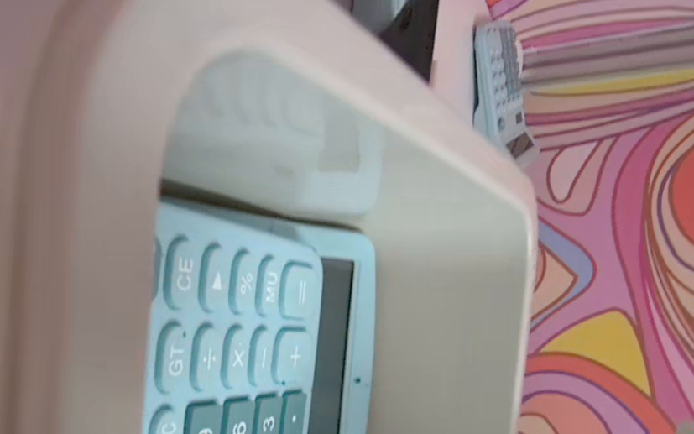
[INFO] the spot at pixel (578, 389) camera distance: 72 centimeters
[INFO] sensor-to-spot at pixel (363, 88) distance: 12 centimeters
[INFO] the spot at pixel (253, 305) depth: 16 centimeters
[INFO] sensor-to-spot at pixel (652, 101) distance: 80 centimeters
